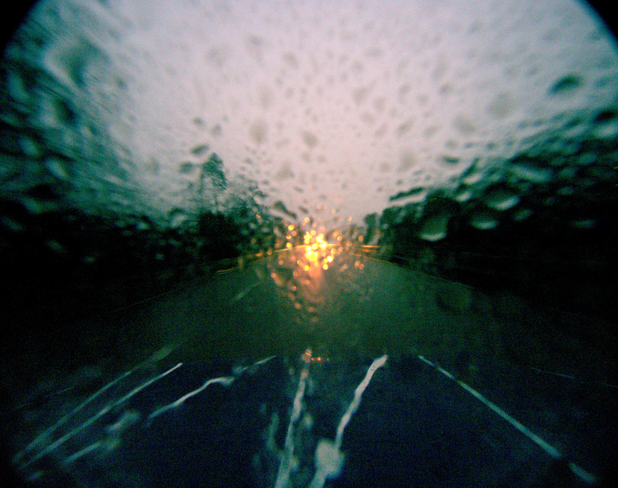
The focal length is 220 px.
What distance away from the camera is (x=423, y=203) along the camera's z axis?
4593cm

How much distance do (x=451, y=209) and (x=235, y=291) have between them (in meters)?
42.9

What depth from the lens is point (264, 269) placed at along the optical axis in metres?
15.0

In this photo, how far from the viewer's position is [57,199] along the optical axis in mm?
12877

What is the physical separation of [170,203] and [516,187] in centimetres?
4191

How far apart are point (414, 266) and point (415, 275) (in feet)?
7.05

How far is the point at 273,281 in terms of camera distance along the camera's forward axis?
32.8ft

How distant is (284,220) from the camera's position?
77879 millimetres

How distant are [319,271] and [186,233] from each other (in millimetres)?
18090

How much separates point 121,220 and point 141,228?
2.53 metres

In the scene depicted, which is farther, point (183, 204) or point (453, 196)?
point (453, 196)

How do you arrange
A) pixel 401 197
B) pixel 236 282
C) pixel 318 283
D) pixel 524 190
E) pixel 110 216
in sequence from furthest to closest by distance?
pixel 401 197 → pixel 524 190 → pixel 110 216 → pixel 236 282 → pixel 318 283

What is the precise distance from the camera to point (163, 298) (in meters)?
7.78

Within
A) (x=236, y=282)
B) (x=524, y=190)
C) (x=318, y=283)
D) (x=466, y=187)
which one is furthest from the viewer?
(x=466, y=187)

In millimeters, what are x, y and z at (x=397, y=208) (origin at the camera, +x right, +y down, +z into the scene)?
(25507, -11181, 63535)

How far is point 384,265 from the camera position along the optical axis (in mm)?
15140

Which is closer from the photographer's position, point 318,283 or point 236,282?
point 318,283

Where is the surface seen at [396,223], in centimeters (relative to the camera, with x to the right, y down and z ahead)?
(2464, -669, 6221)

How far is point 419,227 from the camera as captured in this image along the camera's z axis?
5021 centimetres

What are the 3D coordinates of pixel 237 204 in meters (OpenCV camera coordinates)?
(-12.52, -7.14, 37.33)

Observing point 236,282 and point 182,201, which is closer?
point 236,282

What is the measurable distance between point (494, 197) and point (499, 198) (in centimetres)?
132

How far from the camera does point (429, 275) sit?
10.4 metres
